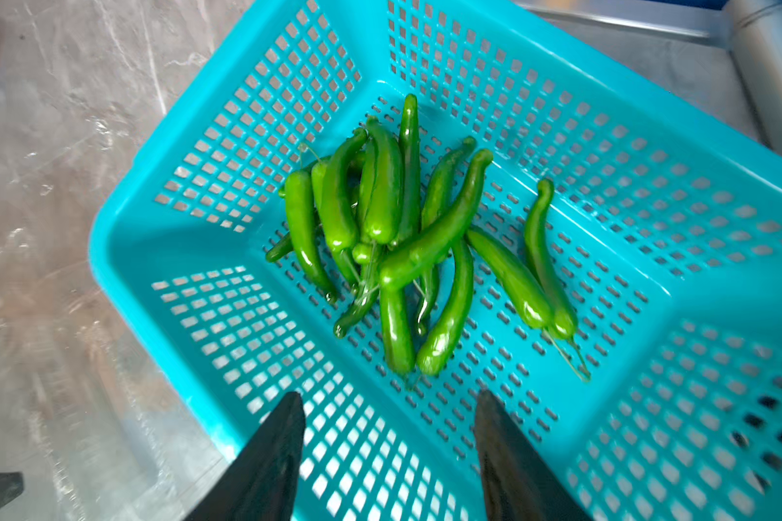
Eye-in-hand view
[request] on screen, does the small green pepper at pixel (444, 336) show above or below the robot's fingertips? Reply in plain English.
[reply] The small green pepper at pixel (444, 336) appears above the robot's fingertips in the picture.
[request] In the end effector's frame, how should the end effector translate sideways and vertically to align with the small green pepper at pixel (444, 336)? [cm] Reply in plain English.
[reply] Shift 3.7 cm right and 7.7 cm down.
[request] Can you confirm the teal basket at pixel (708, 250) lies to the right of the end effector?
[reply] yes
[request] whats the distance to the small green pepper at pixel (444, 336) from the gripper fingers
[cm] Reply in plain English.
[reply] I'd put it at 13.7 cm.
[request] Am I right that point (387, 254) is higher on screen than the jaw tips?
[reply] Yes.
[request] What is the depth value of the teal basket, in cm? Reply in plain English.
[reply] About 18.5 cm.
